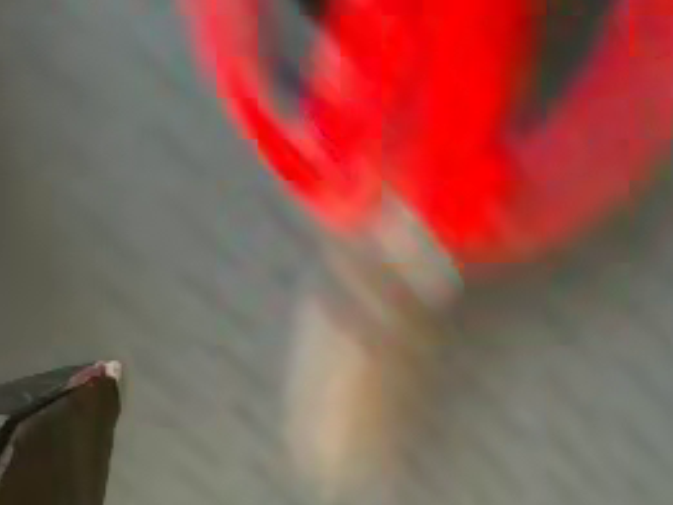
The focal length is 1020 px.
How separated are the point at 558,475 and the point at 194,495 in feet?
0.409

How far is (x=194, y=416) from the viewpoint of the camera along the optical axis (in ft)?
1.081

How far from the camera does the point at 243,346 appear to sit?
0.309 metres

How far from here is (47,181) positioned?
29.4cm

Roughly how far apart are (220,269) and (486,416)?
0.297 ft

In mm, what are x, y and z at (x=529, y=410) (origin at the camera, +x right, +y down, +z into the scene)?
(58, 48, 301)

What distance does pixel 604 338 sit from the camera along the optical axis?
28.2 centimetres

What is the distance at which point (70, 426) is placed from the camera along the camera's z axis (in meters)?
0.090

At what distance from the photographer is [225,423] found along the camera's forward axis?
330mm

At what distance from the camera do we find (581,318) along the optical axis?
280 mm

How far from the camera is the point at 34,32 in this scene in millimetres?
274

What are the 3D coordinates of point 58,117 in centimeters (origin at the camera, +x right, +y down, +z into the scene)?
(-7.6, -3.7, 28.4)

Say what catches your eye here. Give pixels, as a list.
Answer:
- scissors (434, 47)
